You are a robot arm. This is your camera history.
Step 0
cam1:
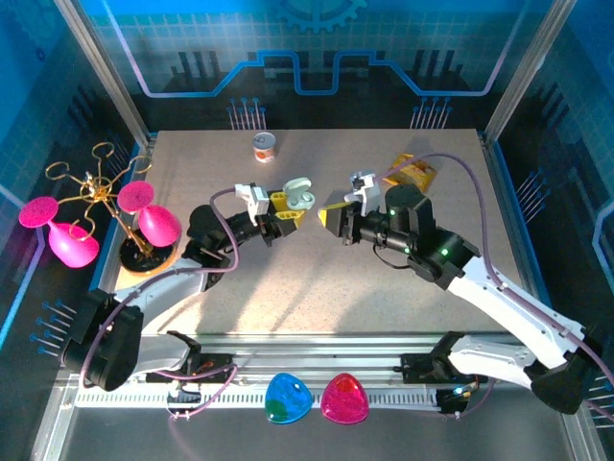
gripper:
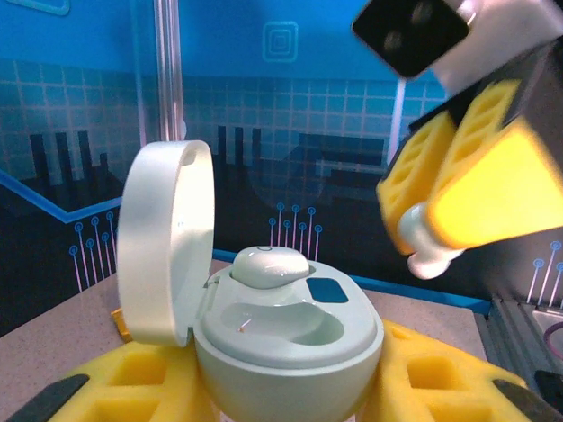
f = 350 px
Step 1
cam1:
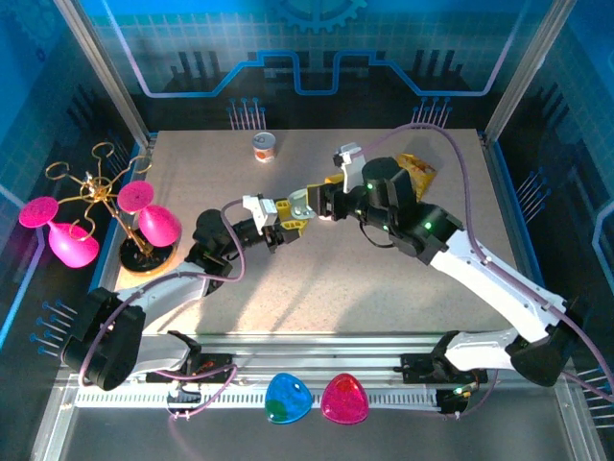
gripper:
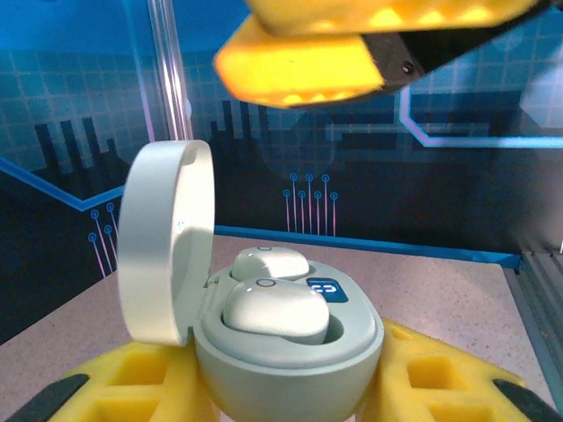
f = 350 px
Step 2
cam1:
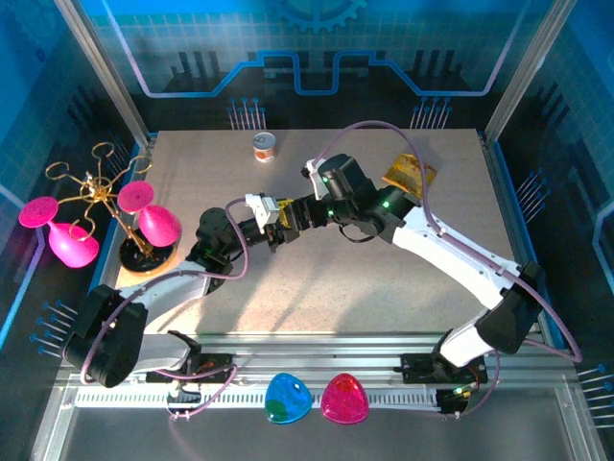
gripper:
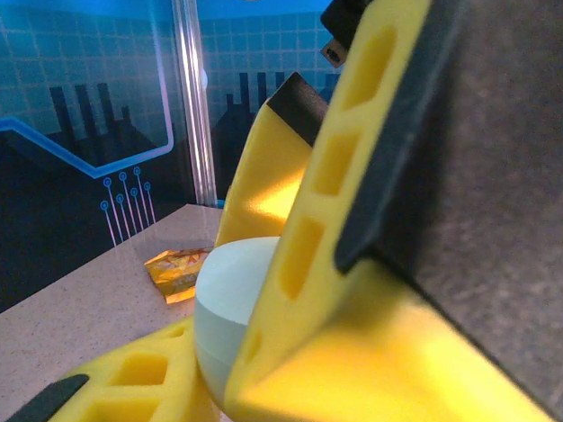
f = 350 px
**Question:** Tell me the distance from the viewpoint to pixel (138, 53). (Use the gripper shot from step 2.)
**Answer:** ~0.668 meters.

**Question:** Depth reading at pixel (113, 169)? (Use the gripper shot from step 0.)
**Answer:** ~0.699 meters.

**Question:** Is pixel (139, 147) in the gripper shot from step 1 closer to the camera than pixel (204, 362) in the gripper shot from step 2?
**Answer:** No.

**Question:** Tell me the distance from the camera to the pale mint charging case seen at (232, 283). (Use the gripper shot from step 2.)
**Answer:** ~0.076 meters.

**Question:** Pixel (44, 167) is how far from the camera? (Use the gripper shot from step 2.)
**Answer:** ~0.537 meters.

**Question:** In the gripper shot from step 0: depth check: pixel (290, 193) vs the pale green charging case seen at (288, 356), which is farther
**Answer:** Pixel (290, 193).

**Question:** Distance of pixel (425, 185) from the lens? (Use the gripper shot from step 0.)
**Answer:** ~0.129 meters.

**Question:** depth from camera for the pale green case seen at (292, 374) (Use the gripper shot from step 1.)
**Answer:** ~0.055 meters.

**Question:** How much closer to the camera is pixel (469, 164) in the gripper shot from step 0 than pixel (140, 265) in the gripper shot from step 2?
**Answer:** 0.505 meters.

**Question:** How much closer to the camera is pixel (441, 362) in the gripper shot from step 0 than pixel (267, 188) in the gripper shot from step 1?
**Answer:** 0.748 meters.

